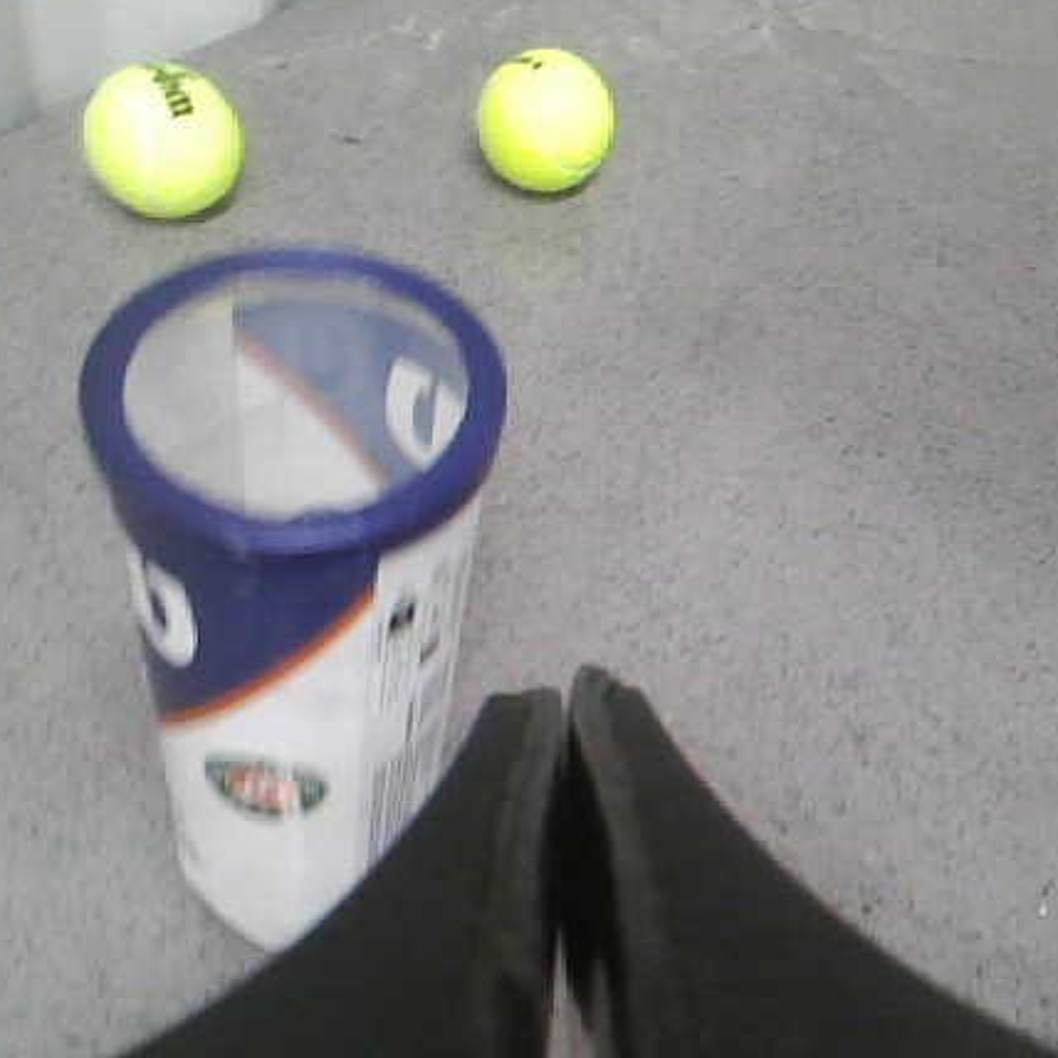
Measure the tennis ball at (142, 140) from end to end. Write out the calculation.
Physical size ≈ 6.6 cm
Endpoints: (85, 140), (243, 140)
Size in the image = 243 - 85 = 158 px
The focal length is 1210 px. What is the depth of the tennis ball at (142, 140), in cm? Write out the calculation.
Depth = focal length · physical size / size in the image = 1210 · 6.6 / 158 = 50.5 cm
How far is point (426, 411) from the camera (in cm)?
25.5
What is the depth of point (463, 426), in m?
0.220
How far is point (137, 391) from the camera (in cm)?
22.2
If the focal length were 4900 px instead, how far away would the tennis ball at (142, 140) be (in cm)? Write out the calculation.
Depth = focal length · physical size / size in the image = 4900 · 6.6 / 158 = 204.7 cm
